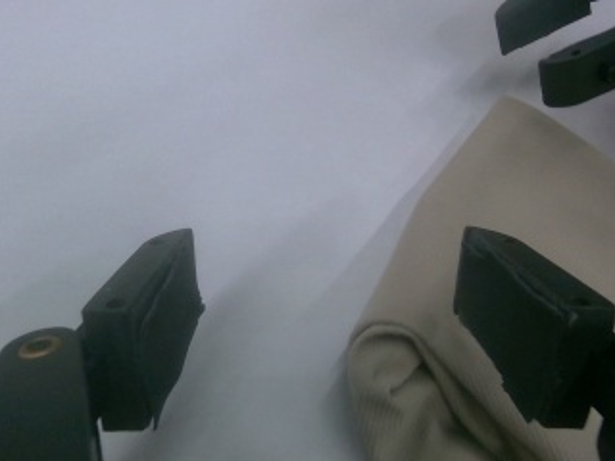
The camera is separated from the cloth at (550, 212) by 18.8 cm.
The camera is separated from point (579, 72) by 16.8 cm.
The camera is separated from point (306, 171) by 16.7 cm.
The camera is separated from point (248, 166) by 16.1 cm.
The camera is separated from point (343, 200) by 16.4 cm.
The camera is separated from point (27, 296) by 11.8 cm.
